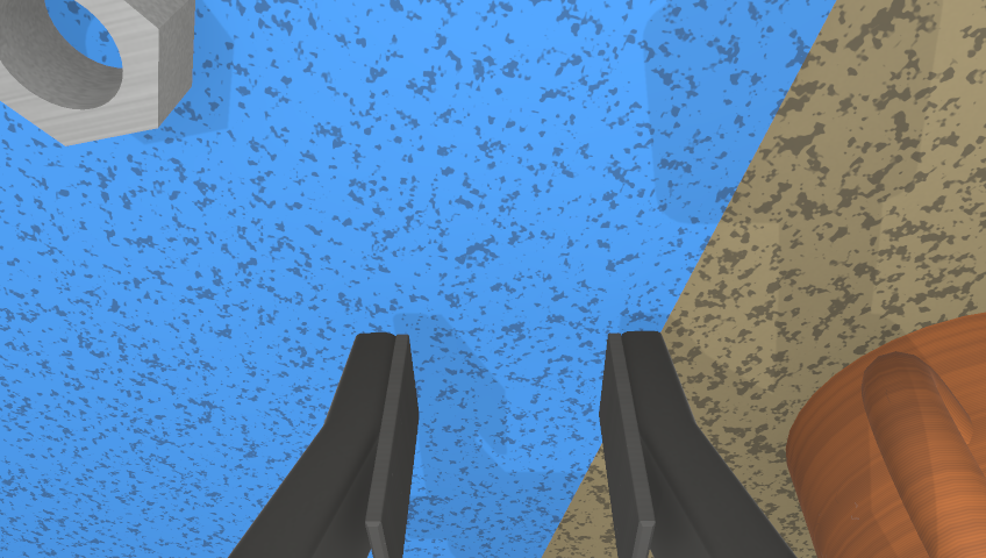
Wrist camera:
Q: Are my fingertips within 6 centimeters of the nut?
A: no
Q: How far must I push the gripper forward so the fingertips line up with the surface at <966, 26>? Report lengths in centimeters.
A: 1.1 centimeters
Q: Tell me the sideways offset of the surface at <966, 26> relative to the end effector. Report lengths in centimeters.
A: right: 6.4 centimeters
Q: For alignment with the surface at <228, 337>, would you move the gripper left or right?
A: left
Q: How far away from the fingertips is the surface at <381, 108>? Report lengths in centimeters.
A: 5.3 centimeters
